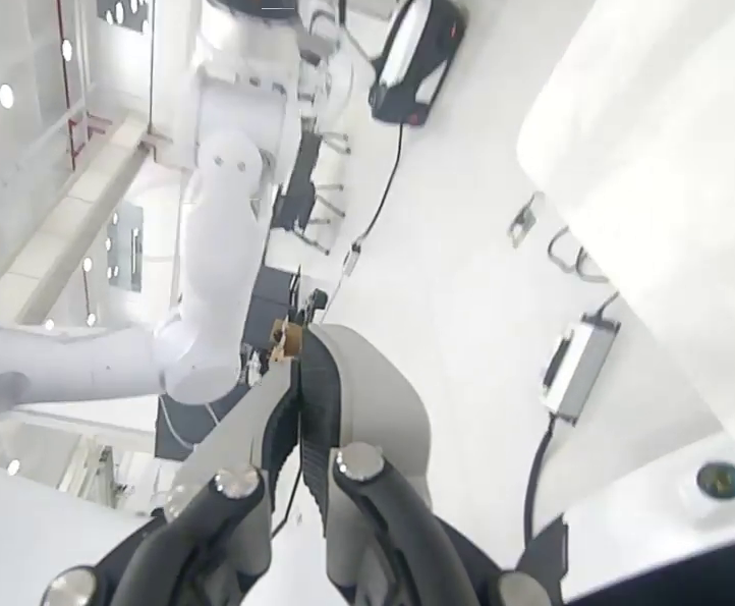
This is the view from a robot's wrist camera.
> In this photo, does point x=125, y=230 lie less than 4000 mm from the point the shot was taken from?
No
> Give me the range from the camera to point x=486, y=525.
Roughly 146.0 cm.
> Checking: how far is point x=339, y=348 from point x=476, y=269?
roughly 190.9 cm
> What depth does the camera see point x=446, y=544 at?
The depth is 7.2 cm.
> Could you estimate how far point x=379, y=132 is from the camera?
Point x=379, y=132 sits about 383.6 cm away.
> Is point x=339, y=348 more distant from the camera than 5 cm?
Yes
